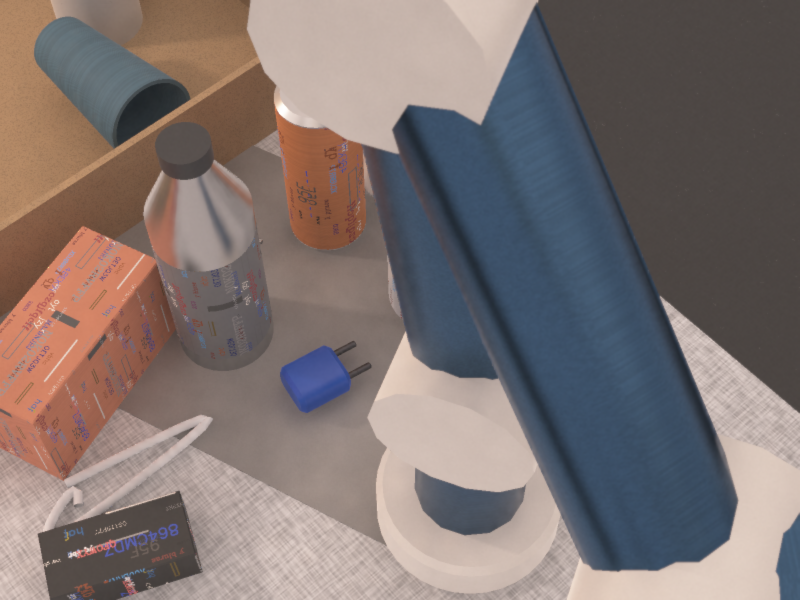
the plug near (318, 377) distance to camera ... 78 centimeters
shallower of the box near (78, 349) and pixel (746, 471) ... Pixel (746, 471)
front-most of the cup near (106, 80), pixel (312, 558) ... Pixel (312, 558)
Euclidean distance the box near (78, 349) to the cup near (106, 80) ... 22 centimeters
the can near (320, 179) depth from viewpoint ... 79 centimeters
